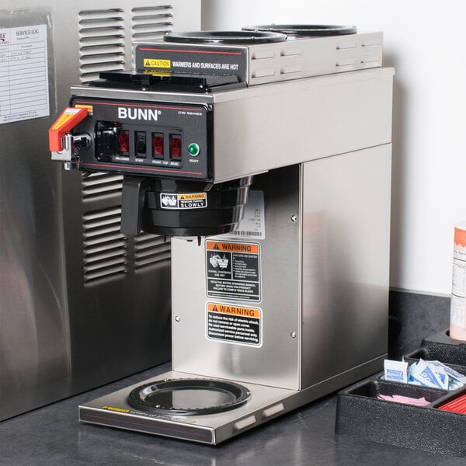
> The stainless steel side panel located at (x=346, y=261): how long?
1.0 feet.
